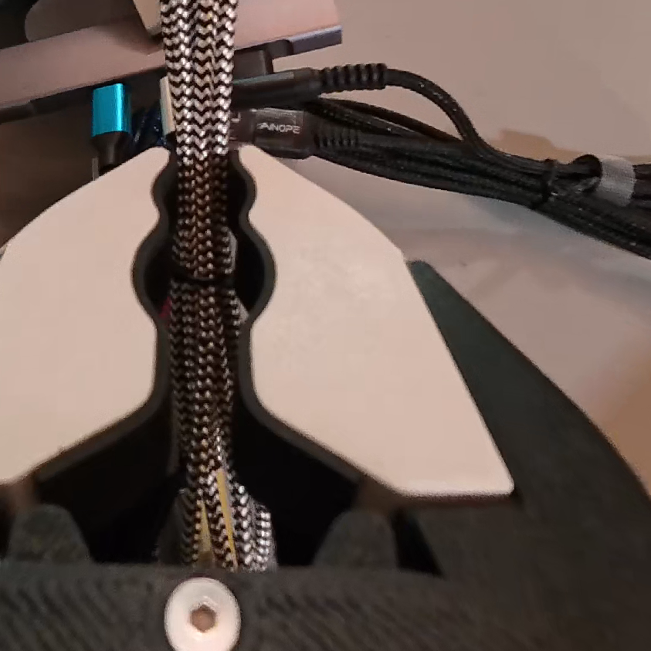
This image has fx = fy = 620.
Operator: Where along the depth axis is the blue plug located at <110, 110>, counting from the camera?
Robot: 132 mm
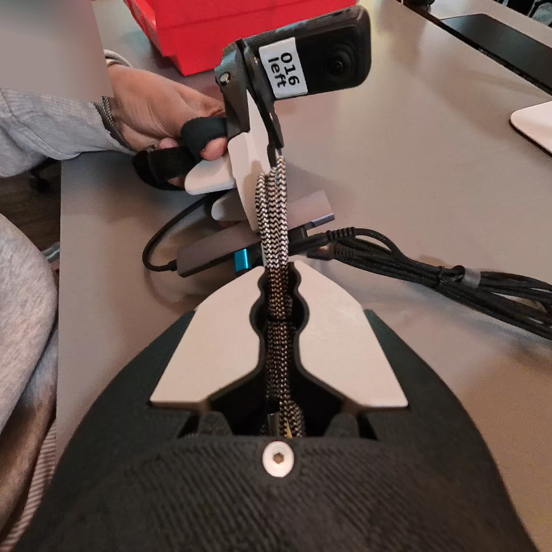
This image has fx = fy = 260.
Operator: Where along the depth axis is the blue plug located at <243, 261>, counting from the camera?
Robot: 145 mm
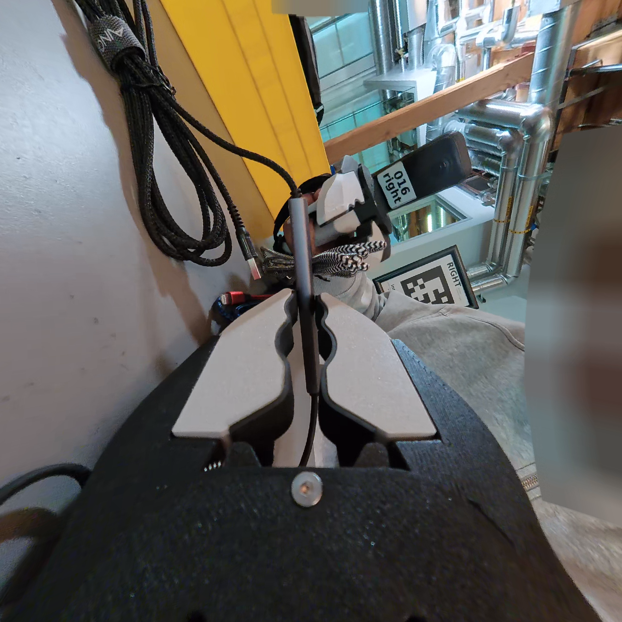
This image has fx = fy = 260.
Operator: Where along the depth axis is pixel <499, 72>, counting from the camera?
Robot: 2273 mm
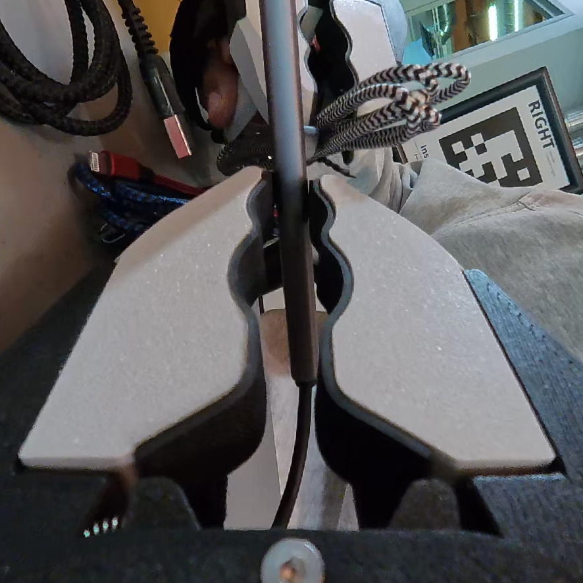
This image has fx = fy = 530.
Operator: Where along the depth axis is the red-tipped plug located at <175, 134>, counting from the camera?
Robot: 201 mm
